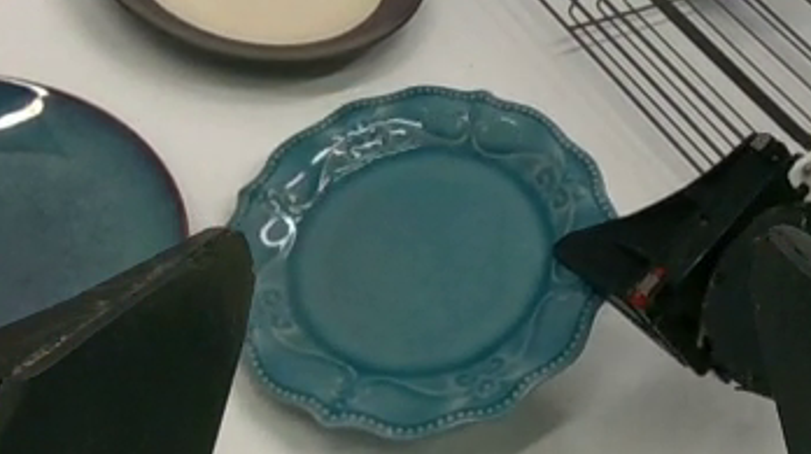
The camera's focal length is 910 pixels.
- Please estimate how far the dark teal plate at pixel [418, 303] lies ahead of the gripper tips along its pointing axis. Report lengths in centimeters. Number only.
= 14.7
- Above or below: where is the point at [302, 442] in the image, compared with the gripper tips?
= below
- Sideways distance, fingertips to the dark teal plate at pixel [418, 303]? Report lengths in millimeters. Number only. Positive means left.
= 54
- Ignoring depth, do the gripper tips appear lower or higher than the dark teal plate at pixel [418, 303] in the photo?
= higher
